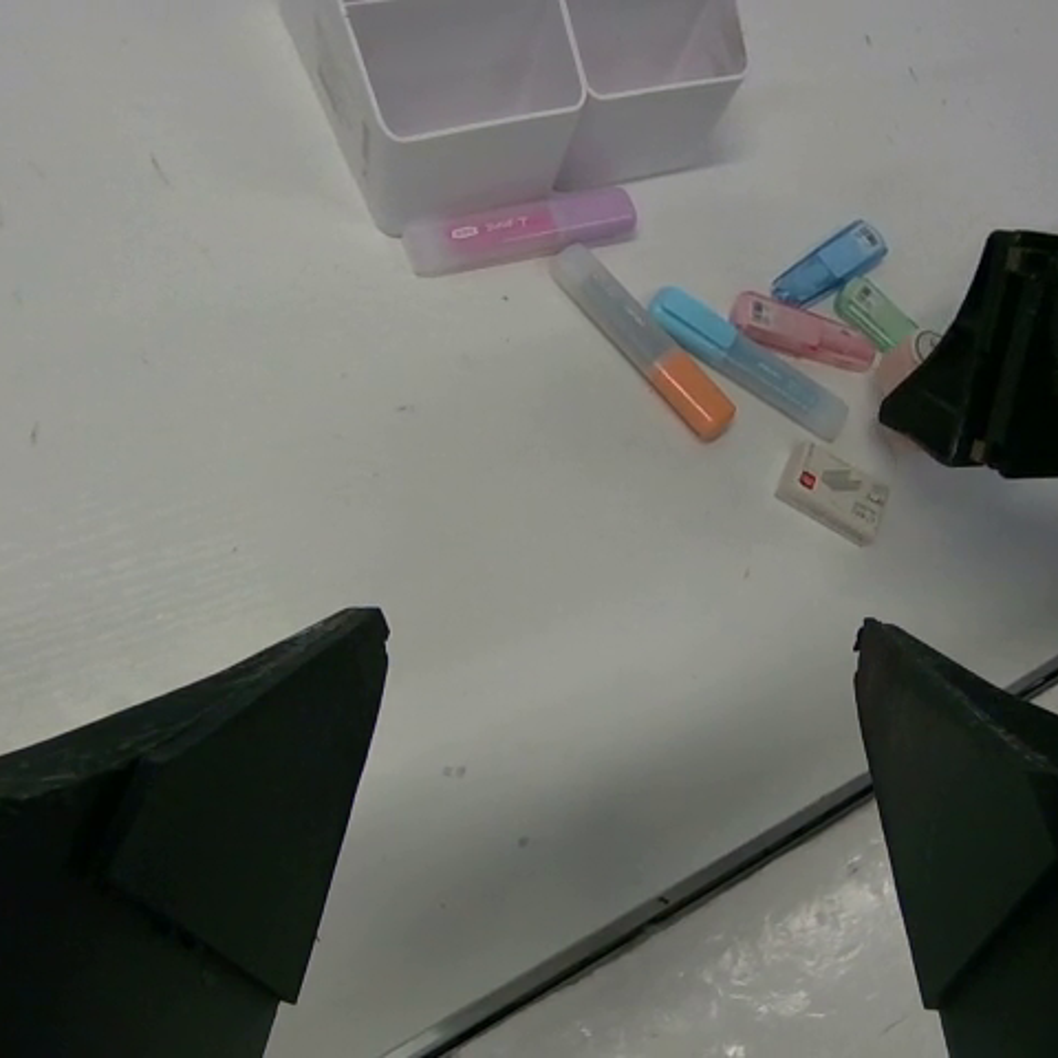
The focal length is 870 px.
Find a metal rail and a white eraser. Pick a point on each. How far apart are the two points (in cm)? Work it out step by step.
Metal rail: at (779, 845), depth ≈ 39.1 cm
White eraser: at (832, 488), depth ≈ 43.5 cm
Offset across the image ≈ 16.7 cm
Depth offset = 43.5 − 39.1 = 4.4 cm
Distance = √(offset across the image² + depth offset²) = √(16.7² + 4.4²) = 17.3 cm
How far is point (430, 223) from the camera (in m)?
0.405
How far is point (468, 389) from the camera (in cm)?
40.2
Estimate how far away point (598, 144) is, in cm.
41.8
